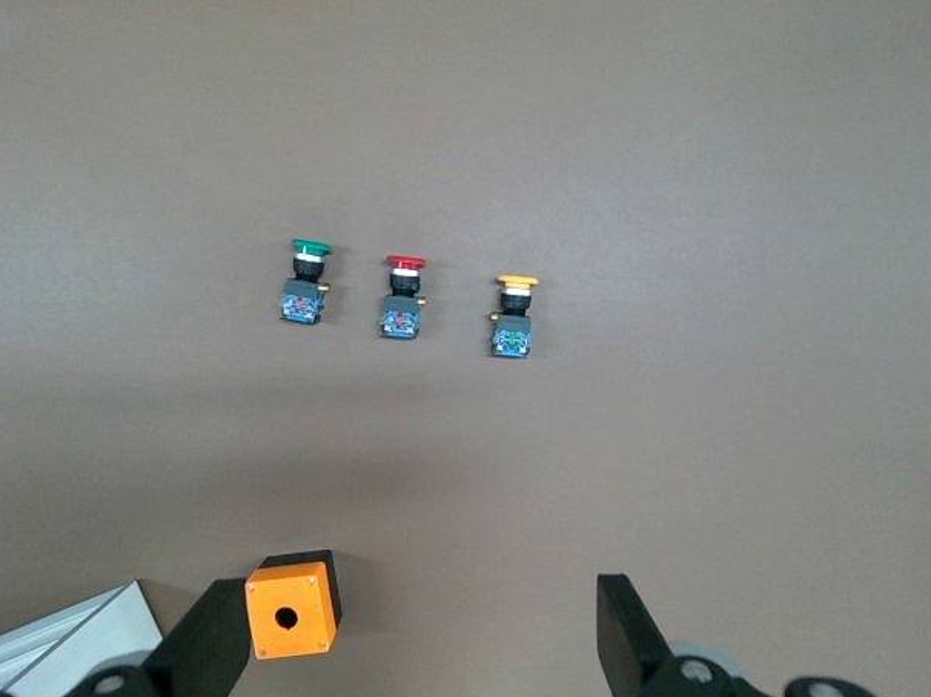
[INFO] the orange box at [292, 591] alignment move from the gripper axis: Left 14.4 centimeters, down 19.2 centimeters.
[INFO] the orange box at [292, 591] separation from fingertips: 44.4 centimeters.
